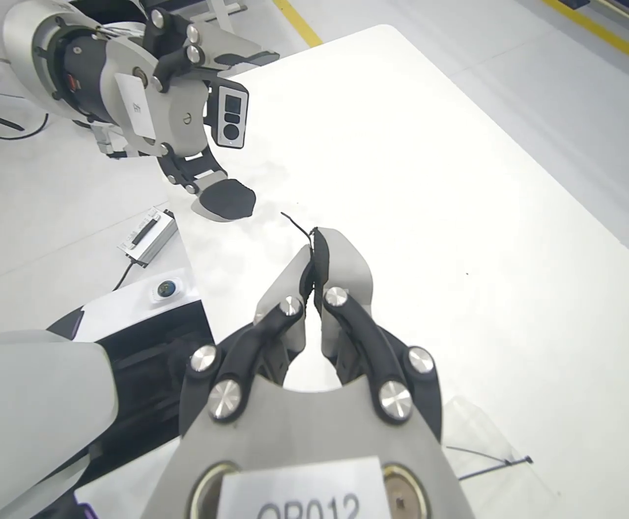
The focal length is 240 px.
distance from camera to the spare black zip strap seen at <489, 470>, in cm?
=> Somewhere near 24.8cm.
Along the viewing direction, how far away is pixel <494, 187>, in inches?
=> The camera is 14.2in from pixel <494, 187>.
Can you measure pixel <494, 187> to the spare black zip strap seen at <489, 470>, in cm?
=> roughly 38.0cm
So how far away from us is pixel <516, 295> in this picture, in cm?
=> 30.8cm or so.
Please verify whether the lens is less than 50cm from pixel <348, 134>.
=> Yep
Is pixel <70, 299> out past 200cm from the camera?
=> Nope
